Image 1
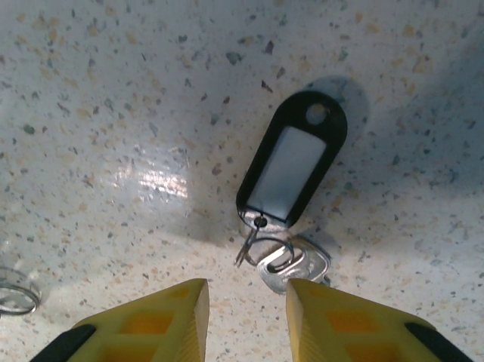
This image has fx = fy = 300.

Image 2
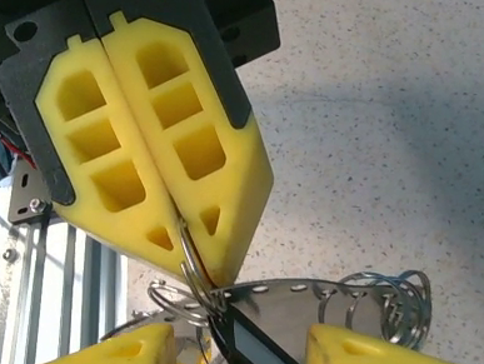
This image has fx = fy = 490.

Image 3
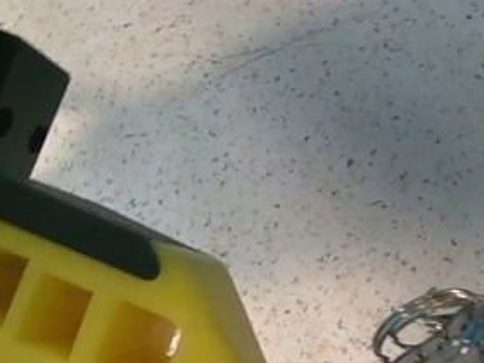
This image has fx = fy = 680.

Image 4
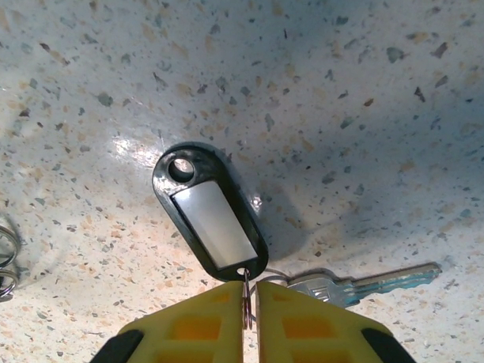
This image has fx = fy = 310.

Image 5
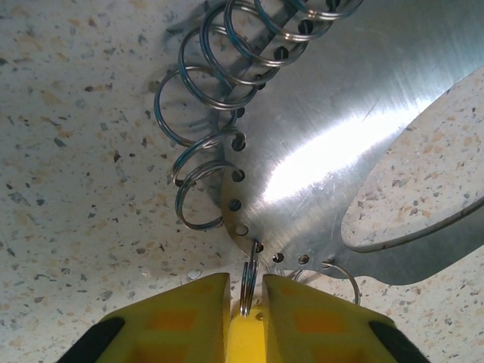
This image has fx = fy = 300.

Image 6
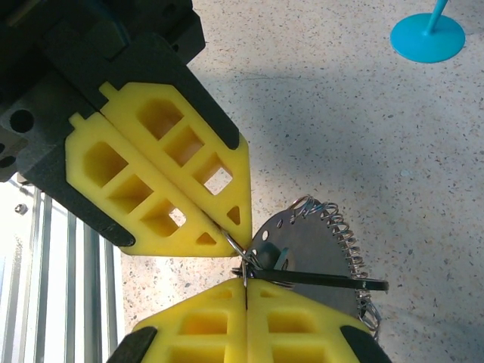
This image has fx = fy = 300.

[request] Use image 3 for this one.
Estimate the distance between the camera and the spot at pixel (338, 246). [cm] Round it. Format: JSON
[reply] {"answer_cm": 30}
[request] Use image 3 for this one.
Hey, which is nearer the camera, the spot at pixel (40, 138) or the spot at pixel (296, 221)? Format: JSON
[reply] {"answer": "spot at pixel (40, 138)"}
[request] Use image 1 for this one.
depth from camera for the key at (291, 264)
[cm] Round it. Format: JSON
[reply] {"answer_cm": 11}
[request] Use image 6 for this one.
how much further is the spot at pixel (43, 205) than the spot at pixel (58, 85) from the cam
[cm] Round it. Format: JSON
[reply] {"answer_cm": 25}
